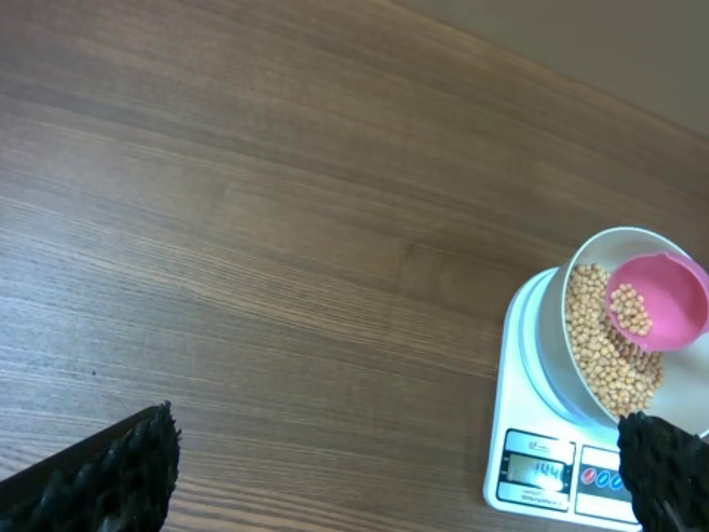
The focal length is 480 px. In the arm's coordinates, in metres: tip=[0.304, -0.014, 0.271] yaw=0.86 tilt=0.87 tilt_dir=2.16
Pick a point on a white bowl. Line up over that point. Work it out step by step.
White bowl: at (696, 392)
Spot straight below the gripper: (290, 446)
Error right in the picture: about 0.316 m
Error up in the picture: about 0.044 m
Picture right, in the arm's axes = (cos(yaw), sin(yaw)) = (cos(0.86), sin(0.86)) = (0.652, 0.758)
Picture up, in the arm's axes = (-sin(yaw), cos(yaw)) = (-0.758, 0.652)
Move = error right * picture right + error up * picture up = 0.316 * (0.652, 0.758) + 0.044 * (-0.758, 0.652) = (0.173, 0.268) m
New position = tip + move = (0.304, -0.014) + (0.173, 0.268) = (0.477, 0.254) m
Distance to move = sqrt(0.173^2 + 0.268^2) = 0.319 m
Lined up before the move (within 0.02 m)? 0.319 >= 0.02, so no
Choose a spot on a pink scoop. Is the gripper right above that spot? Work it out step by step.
Pink scoop: at (666, 275)
Spot straight below the gripper: (290, 446)
Error right in the picture: about 0.258 m
Error up in the picture: about 0.123 m
Picture right, in the arm's axes = (cos(yaw), sin(yaw)) = (cos(0.86), sin(0.86)) = (0.652, 0.758)
Picture up, in the arm's axes = (-sin(yaw), cos(yaw)) = (-0.758, 0.652)
Move = error right * picture right + error up * picture up = 0.258 * (0.652, 0.758) + 0.123 * (-0.758, 0.652) = (0.075, 0.276) m
New position = tip + move = (0.304, -0.014) + (0.075, 0.276) = (0.379, 0.262) m
Distance to move = sqrt(0.075^2 + 0.276^2) = 0.286 m
Lined up (within 0.02 m)? 0.286 >= 0.02, so no
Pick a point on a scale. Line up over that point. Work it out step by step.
Scale: at (551, 479)
Spot straight below the gripper: (290, 446)
Error right in the picture: about 0.208 m
Error up in the picture: about -0.023 m
Picture right, in the arm's axes = (cos(yaw), sin(yaw)) = (cos(0.86), sin(0.86)) = (0.652, 0.758)
Picture up, in the arm's axes = (-sin(yaw), cos(yaw)) = (-0.758, 0.652)
Move = error right * picture right + error up * picture up = 0.208 * (0.652, 0.758) + (-0.023) * (-0.758, 0.652) = (0.153, 0.143) m
New position = tip + move = (0.304, -0.014) + (0.153, 0.143) = (0.457, 0.129) m
Distance to move = sqrt(0.153^2 + 0.143^2) = 0.209 m
Lined up before the move (within 0.02 m)? 0.209 >= 0.02, so no
